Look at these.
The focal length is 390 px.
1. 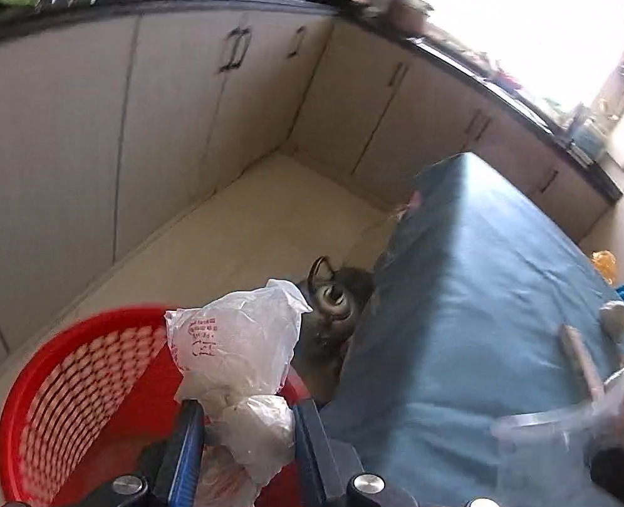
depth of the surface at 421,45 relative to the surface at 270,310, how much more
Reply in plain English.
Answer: By about 133.4 cm.
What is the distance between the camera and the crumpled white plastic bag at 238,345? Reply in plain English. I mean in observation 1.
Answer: The crumpled white plastic bag at 238,345 sits about 11.7 cm away.
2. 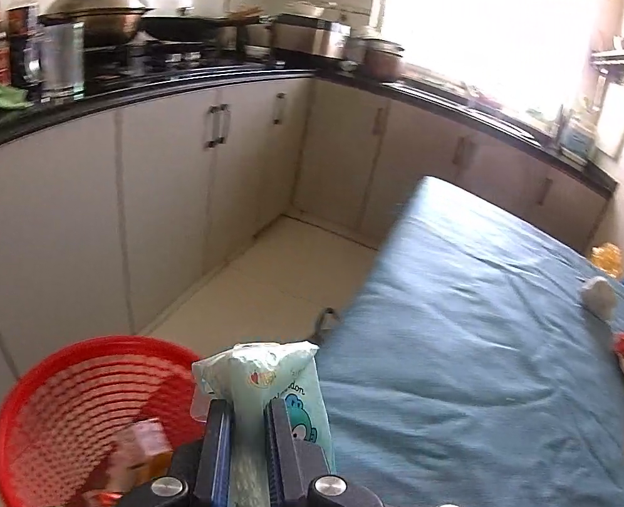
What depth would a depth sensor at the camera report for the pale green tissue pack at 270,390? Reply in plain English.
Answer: 11.5 cm.
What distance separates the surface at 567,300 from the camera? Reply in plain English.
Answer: About 46.1 cm from the camera.
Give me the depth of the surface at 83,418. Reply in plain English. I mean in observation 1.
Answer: Maybe 25.7 cm.
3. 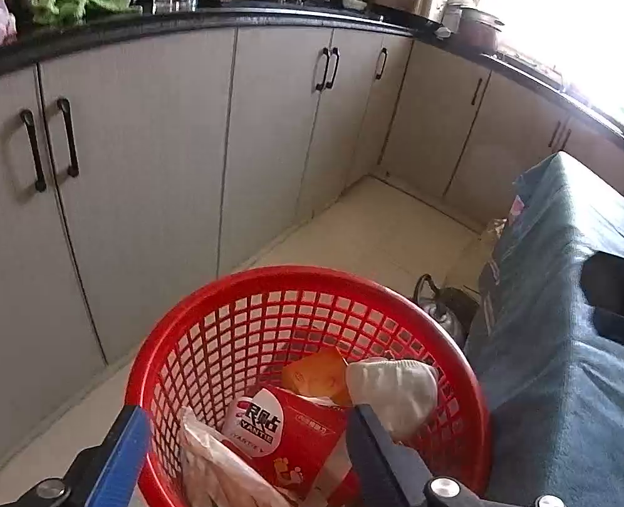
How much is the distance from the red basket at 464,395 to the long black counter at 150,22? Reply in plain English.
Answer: Best guess: 60.0 cm.
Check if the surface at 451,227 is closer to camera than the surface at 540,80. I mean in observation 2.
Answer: Yes
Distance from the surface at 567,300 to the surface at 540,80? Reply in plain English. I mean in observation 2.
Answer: They're about 186.6 cm apart.
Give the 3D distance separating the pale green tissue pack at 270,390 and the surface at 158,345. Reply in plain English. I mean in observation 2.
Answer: That's roughly 24.2 cm.
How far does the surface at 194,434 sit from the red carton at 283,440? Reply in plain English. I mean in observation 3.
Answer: Close to 5.7 cm.
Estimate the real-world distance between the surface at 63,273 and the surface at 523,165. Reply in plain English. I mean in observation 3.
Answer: 168.3 cm
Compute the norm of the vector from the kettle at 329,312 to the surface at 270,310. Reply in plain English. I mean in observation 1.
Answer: About 92.0 cm apart.
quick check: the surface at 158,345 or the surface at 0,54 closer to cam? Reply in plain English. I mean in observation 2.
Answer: The surface at 158,345, I think.
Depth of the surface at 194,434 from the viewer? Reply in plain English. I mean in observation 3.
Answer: It's 18.7 cm away.
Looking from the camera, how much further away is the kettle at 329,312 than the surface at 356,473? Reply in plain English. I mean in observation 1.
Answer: About 95.6 cm further away.
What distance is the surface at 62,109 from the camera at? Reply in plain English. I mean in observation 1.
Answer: Somewhere near 51.3 cm.
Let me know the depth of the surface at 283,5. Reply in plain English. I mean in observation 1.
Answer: About 99.0 cm from the camera.
